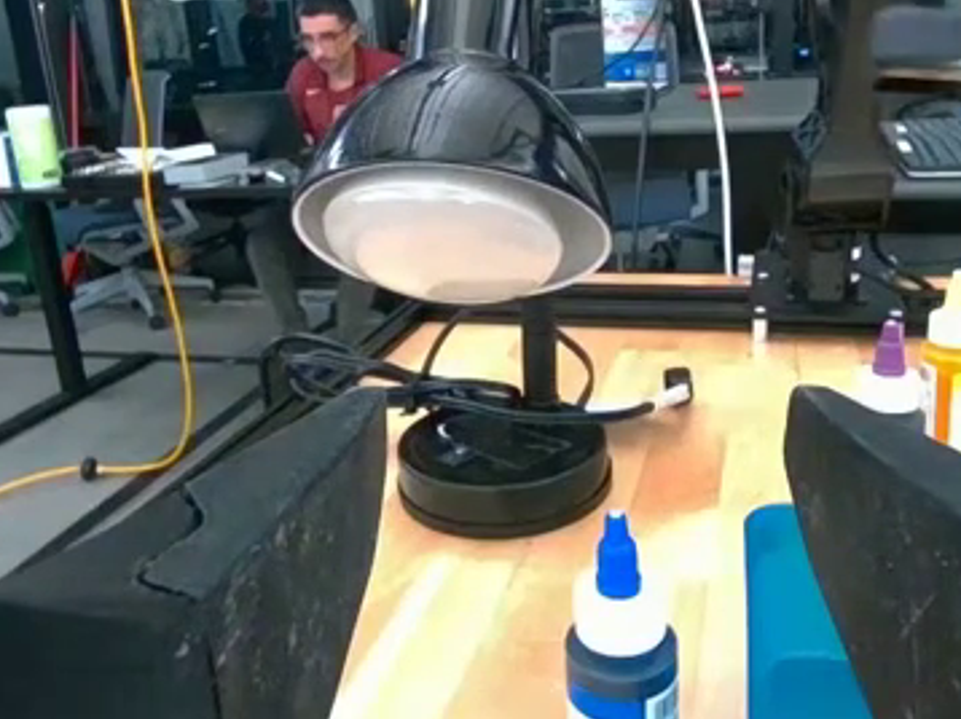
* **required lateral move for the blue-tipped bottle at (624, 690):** right
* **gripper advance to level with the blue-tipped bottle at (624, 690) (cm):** 10.2
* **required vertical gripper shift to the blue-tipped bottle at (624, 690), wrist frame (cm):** down by 14.9
